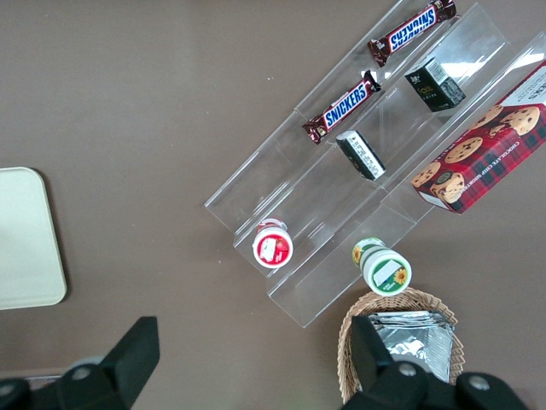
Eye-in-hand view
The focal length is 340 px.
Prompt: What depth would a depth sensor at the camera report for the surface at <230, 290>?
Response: The depth of the surface at <230, 290> is 62.9 cm.

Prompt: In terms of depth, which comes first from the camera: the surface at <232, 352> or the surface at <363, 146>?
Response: Looking at the surface at <232, 352> and the surface at <363, 146>, what sits nearer the lens is the surface at <363, 146>.

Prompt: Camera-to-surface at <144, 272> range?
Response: The surface at <144, 272> sits 62.2 cm from the camera.

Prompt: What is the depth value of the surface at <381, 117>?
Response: Seen from the camera, the surface at <381, 117> lies at a depth of 58.1 cm.

